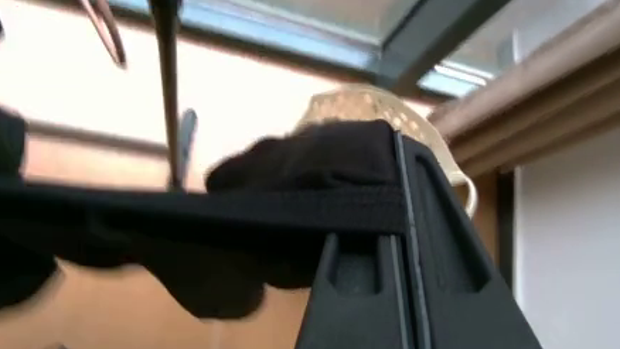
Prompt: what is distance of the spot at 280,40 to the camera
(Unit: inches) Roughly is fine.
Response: 53 inches

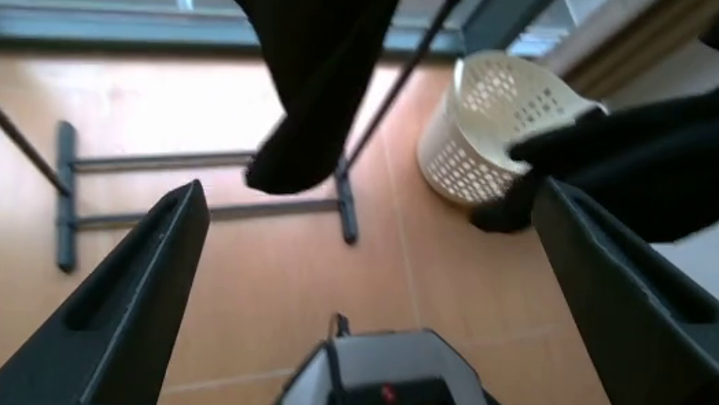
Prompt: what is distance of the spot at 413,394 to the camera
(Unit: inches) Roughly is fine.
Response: 38 inches

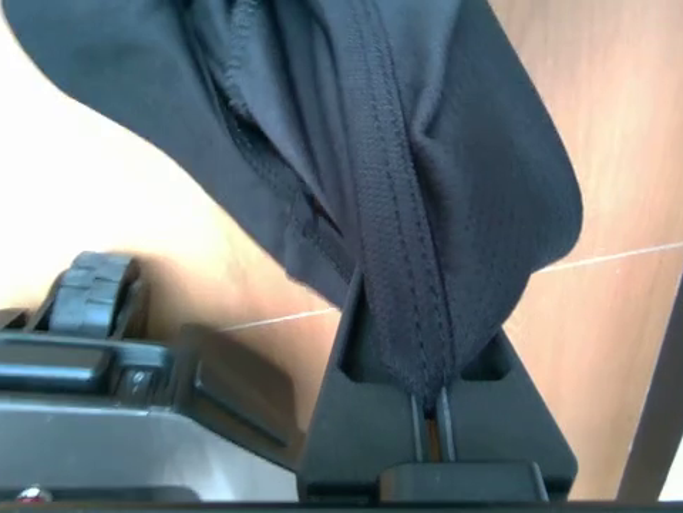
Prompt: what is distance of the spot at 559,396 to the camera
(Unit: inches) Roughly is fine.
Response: 33 inches

